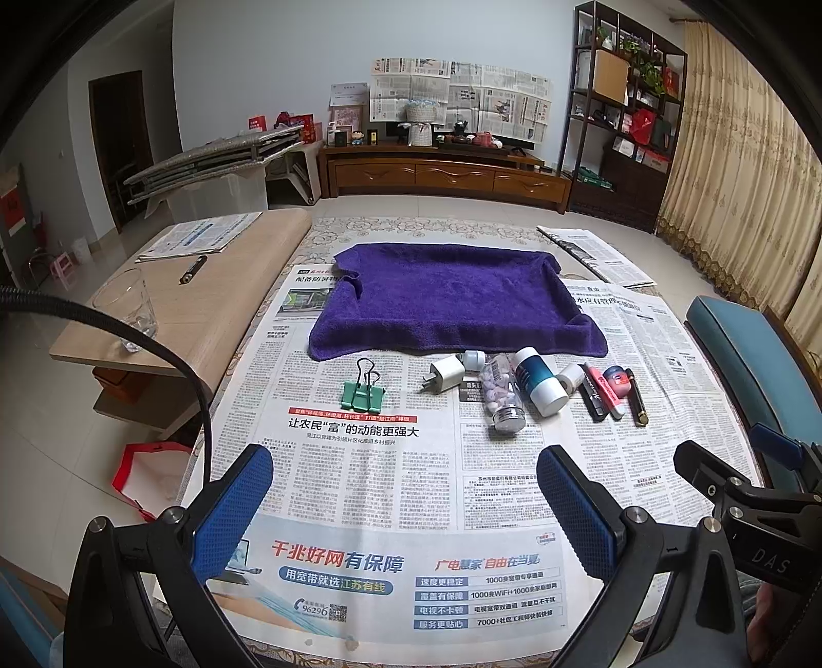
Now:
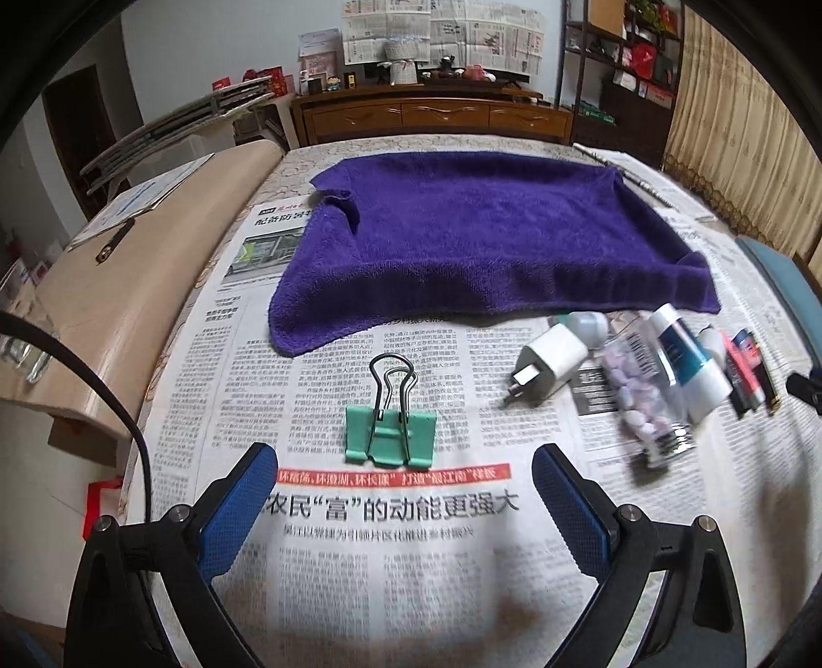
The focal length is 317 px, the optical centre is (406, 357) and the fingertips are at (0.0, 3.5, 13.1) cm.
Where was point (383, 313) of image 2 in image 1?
[368, 345]
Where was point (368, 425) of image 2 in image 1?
[353, 390]
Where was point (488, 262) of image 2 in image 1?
[421, 323]
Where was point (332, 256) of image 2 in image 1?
[345, 313]
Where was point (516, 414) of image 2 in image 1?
[425, 396]
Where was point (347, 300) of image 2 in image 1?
[351, 337]
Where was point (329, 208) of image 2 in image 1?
[345, 283]
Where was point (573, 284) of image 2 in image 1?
[471, 336]
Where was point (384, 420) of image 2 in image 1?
[360, 387]
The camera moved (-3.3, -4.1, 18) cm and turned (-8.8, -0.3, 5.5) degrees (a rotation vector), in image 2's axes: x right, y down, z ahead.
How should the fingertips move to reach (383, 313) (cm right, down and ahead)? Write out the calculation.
In image 1: (368, 345)
Lens distortion: small
Corrected for the turn = (368, 345) rotated by (8.8, 0.3, -5.5) degrees = (366, 299)
Shift in x = 366 − 383 = -17 px
Pixels from centre = 366 − 406 = -40 px
Depth = (focal length × move right − pixels from centre × move ahead) ÷ shift = (317 × (-3.3) − (-40) × 18) ÷ (-17) = (-1046.1 − (-720)) ÷ (-17) = -326.1 ÷ (-17) = 19.2 cm
Right of the camera = (x − centre x) × depth ÷ focal length = (383 − 406) × 19.2 ÷ 317 = -1.4 cm
Down from the camera = (y − centre y) × depth ÷ focal length = (313 − 357) × 19.2 ÷ 317 = -2.7 cm
Offset = (right, down, depth) − fingertips = (-1.4, -2.7, 19.2) − (0.0, 3.5, 13.1) = (-1.4, -6.2, 6.1) cm
Is that point where the fingertips would close? no
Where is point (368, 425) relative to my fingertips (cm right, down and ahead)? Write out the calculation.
In image 1: (353, 390)
Lens distortion: small
Corrected for the turn = (353, 390) rotated by (8.8, 0.3, -5.5) degrees = (356, 346)
Shift in y = 346 − 425 = -79 px
Pixels from centre = 346 − 357 = -11 px
Depth = (focal length × move down − pixels from centre × move ahead) ÷ shift = (317 × (-4.1) − (-11) × 18) ÷ (-79) = (-1299.7 − (-198)) ÷ (-79) = -1101.7 ÷ (-79) = 13.9 cm
Right of the camera = (x − centre x) × depth ÷ focal length = (368 − 406) × 13.9 ÷ 317 = -1.7 cm
Down from the camera = (y − centre y) × depth ÷ focal length = (425 − 357) × 13.9 ÷ 317 = 3.0 cm
Offset = (right, down, depth) − fingertips = (-1.7, 3.0, 13.9) − (0.0, 3.5, 13.1) = (-1.7, -0.5, 0.8) cm
Is that point where the fingertips would close? maybe
